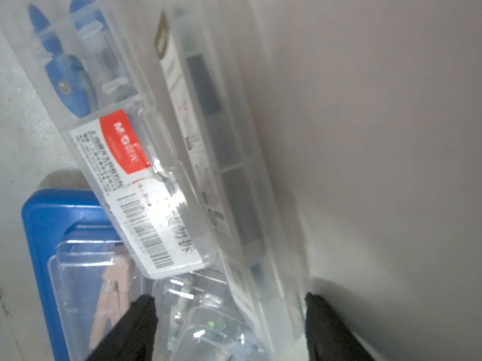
The gap between the jaw tips and the red label seen at (122,141) is about 71 mm.
